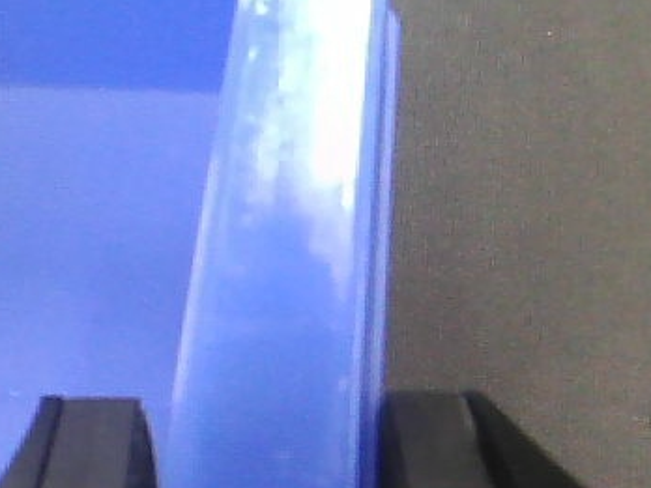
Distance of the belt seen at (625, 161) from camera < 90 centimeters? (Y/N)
Y
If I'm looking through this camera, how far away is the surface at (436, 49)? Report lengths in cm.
~55.5 centimeters
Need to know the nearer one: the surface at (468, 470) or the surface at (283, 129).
the surface at (468, 470)
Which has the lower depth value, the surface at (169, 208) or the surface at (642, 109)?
the surface at (169, 208)
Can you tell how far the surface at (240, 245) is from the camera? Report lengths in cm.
~11.2 centimeters
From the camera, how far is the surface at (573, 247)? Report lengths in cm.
~48.8 centimeters
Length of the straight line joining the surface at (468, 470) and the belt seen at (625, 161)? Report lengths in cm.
~44.8 centimeters
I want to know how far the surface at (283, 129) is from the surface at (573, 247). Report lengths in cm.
~39.0 centimeters
